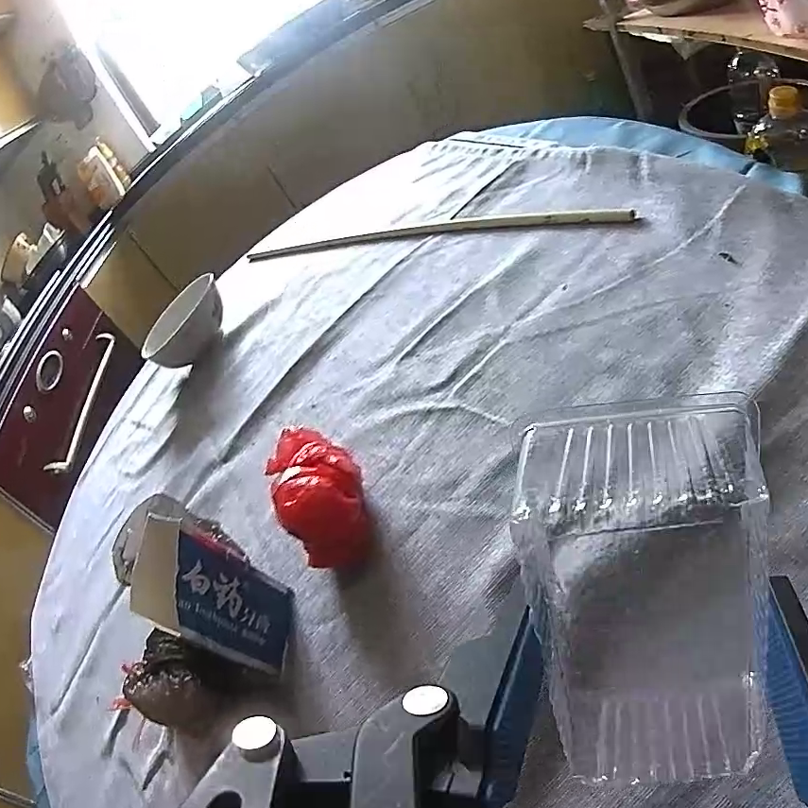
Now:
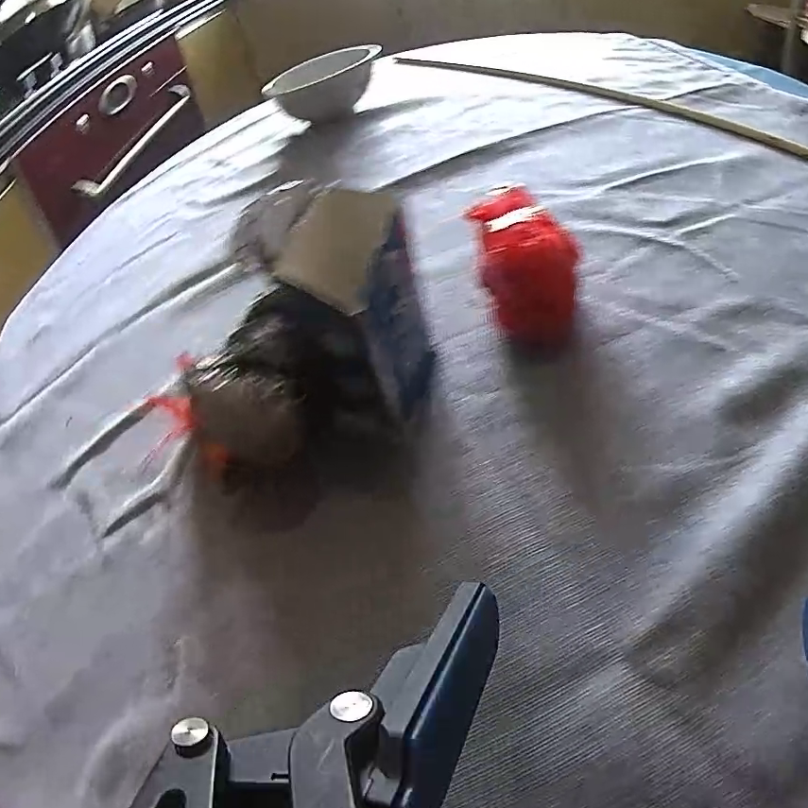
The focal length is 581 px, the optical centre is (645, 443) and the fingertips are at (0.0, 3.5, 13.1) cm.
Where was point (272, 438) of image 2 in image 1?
[194, 713]
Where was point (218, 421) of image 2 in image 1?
[156, 713]
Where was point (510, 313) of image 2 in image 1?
[317, 553]
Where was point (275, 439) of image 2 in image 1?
[196, 713]
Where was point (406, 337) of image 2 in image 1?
[246, 609]
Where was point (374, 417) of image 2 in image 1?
[255, 671]
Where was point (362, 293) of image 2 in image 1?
[179, 616]
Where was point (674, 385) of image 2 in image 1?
[454, 572]
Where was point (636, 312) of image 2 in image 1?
[422, 502]
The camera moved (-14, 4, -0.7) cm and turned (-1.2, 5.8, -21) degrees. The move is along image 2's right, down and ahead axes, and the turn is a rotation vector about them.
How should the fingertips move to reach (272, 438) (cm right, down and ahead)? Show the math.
Same point in image 1: (194, 713)
Lens distortion: too large to triangulate
Depth: about 18.8 cm
Right of the camera: about -14.2 cm
Down from the camera: about -0.2 cm
From the fingertips = (right, down, depth) - fingertips = (-14.2, -0.2, 18.8) - (0.0, 3.5, 13.1) = (-14.2, -3.7, 5.7) cm
Is that point where the fingertips would close? no
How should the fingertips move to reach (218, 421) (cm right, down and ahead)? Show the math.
Same point in image 1: (156, 713)
Lens distortion: too large to triangulate
Depth: about 17.3 cm
Right of the camera: about -15.9 cm
Down from the camera: about -0.8 cm
From the fingertips = (right, down, depth) - fingertips = (-15.9, -0.8, 17.3) - (0.0, 3.5, 13.1) = (-15.9, -4.3, 4.2) cm
Is that point where the fingertips would close? no
